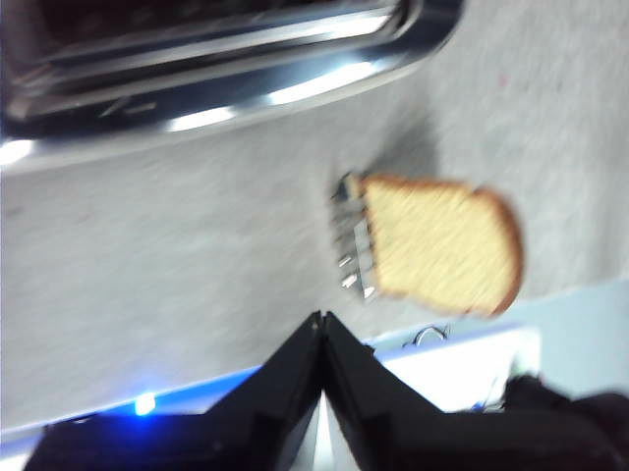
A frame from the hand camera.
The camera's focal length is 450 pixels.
The camera is separated from the rack at pixel (352, 235) by 41.8 centimeters.
Along the camera's viewing axis, the bread at pixel (442, 245) is 35.9 centimeters out.
Depth-wise, of point (374, 15) and point (154, 23), the nearer is point (154, 23).
Looking through the camera, point (372, 392) is about 8.5 centimeters away.
The range from the camera to point (125, 368) is 34.0 centimeters.
For point (314, 400) versus point (366, 201), closer to the camera is point (314, 400).
